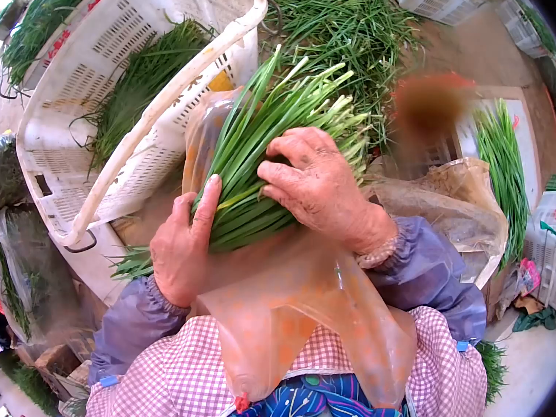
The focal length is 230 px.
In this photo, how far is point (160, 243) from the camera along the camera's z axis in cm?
23.4

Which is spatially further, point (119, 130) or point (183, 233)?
point (119, 130)

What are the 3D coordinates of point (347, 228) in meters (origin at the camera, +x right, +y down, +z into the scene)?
(0.071, 0.020, 0.221)

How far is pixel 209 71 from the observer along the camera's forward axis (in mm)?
357

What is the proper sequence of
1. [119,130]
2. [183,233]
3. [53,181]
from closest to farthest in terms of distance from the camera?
1. [183,233]
2. [53,181]
3. [119,130]

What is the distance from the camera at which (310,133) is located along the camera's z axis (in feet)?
0.705

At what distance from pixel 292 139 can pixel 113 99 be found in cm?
79.3

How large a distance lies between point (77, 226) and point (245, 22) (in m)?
0.488

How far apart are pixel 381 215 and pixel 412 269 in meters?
0.069

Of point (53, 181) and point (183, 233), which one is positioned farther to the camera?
point (53, 181)

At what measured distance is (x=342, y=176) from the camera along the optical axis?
0.676 ft

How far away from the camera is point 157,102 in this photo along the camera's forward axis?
0.952 feet

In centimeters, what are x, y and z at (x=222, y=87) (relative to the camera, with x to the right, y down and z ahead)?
(-11.8, -26.9, 43.5)

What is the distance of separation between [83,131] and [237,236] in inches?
31.12

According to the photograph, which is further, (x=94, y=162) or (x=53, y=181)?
(x=94, y=162)

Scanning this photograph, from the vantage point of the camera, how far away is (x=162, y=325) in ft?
0.693

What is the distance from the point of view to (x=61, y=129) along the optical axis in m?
0.443

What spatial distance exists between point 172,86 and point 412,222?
0.392m

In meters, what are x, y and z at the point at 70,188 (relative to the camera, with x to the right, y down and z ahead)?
(-0.598, -0.060, 0.441)

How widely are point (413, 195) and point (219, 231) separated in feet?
1.252

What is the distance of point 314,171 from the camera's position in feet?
0.659

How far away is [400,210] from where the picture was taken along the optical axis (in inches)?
17.02

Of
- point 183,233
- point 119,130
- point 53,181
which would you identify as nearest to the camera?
point 183,233
